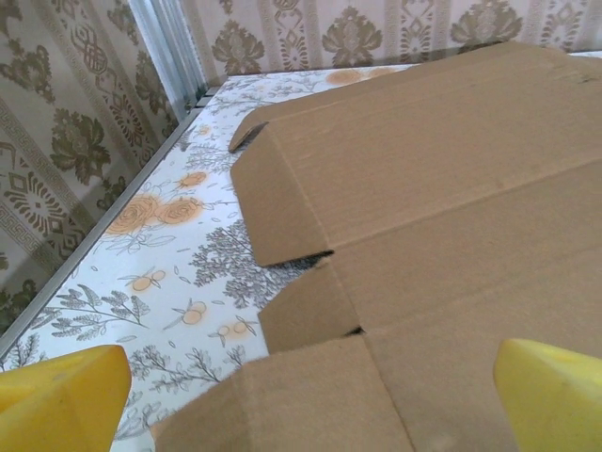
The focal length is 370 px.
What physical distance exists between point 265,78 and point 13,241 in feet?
0.998

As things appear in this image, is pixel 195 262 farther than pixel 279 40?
No

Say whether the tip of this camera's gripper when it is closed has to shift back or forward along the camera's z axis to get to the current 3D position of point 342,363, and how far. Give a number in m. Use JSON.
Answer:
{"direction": "forward", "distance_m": 0.054}

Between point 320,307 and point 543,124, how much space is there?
0.207 meters

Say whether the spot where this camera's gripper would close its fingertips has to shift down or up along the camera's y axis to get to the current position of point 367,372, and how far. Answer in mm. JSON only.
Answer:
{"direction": "down", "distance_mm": 24}

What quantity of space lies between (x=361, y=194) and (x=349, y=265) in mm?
56

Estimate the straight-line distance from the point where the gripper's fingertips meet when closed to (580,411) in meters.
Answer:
0.056

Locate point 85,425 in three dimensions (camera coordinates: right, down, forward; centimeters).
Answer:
(-4.7, 4.3, 7.8)

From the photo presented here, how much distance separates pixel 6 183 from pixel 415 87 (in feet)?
1.115

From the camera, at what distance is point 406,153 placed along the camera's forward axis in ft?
0.821

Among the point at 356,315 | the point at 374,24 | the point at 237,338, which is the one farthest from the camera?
the point at 374,24

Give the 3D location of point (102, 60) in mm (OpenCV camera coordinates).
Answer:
(-203, -167, 364)

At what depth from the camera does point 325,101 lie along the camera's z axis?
0.325 metres

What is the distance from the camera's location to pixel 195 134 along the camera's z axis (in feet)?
1.191

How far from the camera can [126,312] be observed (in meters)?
0.215

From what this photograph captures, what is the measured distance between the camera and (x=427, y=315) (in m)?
0.161

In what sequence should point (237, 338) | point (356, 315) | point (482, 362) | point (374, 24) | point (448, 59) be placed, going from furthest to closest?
point (374, 24), point (448, 59), point (237, 338), point (356, 315), point (482, 362)

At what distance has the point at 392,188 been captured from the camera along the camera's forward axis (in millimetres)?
226

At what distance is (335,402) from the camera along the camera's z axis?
136 millimetres

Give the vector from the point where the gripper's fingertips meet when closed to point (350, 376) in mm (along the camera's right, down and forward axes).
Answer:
(16, 25, 51)

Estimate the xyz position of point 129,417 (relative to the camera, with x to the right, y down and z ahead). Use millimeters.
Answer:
(-82, 90, 170)

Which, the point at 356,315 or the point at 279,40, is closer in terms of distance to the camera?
the point at 356,315

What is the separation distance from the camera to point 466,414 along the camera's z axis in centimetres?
13.3

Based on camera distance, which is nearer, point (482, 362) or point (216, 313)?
point (482, 362)

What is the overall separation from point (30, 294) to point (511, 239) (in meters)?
0.352

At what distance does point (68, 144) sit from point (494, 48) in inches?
16.47

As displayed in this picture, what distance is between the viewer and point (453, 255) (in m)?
0.183
